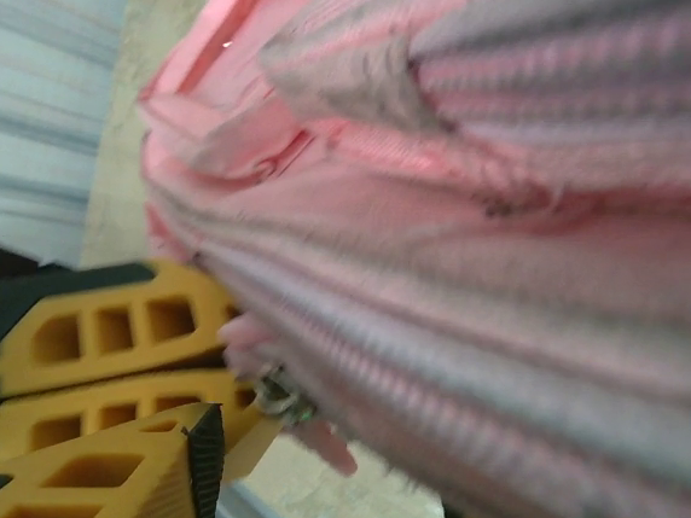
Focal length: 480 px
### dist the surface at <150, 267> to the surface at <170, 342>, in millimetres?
around 19 millimetres

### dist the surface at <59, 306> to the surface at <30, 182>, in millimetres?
around 574 millimetres

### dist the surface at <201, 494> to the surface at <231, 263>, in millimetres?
around 47 millimetres

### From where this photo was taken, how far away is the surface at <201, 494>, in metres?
around 0.081 metres

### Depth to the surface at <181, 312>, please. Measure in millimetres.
around 113 millimetres

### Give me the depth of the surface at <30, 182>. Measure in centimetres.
around 56.6 centimetres

